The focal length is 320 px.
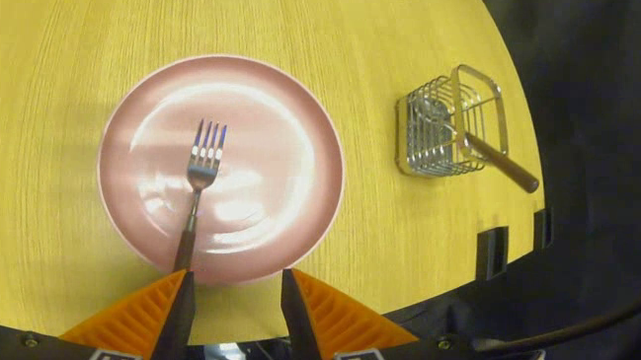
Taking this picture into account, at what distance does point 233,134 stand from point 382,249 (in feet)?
0.654

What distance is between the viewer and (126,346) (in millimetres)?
77

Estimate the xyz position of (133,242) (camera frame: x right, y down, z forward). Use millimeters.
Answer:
(-131, 57, 199)

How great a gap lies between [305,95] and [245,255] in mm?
166

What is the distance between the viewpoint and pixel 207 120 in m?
0.251

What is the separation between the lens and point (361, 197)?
0.319 meters

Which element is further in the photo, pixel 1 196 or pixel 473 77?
pixel 473 77

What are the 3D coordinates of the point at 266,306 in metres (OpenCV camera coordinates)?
(-0.041, 0.130, 0.260)

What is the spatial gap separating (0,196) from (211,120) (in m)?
0.210

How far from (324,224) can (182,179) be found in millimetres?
126

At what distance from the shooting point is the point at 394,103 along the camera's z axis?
0.360 m

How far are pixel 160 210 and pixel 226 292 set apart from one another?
9.8cm

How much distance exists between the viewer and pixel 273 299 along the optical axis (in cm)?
26.3

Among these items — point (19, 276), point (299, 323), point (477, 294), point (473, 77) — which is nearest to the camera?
point (299, 323)

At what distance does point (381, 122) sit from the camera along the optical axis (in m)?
0.345

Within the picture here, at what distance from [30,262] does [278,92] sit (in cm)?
28.3

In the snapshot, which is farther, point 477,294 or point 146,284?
point 477,294

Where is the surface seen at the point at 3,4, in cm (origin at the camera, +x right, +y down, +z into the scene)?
(-33.3, -21.4, 15.4)

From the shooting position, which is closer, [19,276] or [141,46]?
[19,276]

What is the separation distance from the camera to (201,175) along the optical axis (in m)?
0.244

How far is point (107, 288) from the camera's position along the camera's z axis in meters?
0.202

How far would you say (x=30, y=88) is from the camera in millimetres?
181

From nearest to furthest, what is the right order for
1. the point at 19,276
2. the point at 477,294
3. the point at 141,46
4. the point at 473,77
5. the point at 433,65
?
the point at 19,276, the point at 141,46, the point at 433,65, the point at 473,77, the point at 477,294
